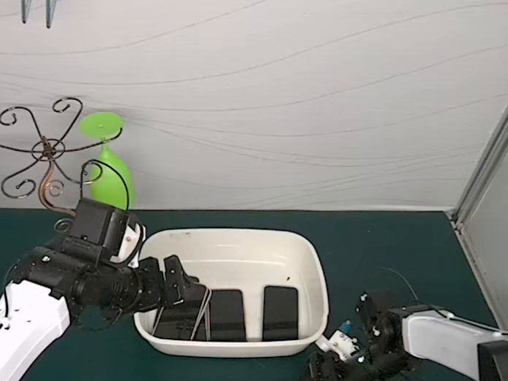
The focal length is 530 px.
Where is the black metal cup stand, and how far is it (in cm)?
(16, 185), 82.7 cm
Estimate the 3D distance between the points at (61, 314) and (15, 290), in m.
0.053
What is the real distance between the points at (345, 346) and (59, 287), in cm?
54.8
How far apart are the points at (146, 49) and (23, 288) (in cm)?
58.7
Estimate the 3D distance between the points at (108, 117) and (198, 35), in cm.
21.8
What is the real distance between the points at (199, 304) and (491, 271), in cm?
68.3
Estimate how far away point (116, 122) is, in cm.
91.2
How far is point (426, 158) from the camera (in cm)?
116.6
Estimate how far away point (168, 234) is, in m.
1.110
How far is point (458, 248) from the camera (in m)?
1.188
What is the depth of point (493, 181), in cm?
116.2
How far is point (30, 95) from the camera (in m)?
1.029
